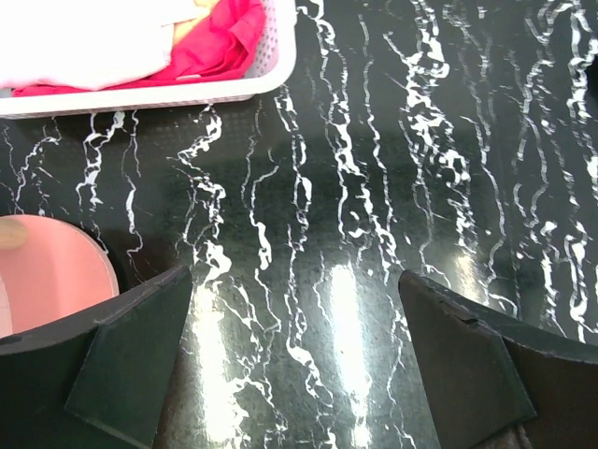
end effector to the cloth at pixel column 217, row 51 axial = 30.0 cm.
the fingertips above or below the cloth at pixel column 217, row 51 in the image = Below.
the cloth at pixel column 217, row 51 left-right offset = 8.6 cm to the left.
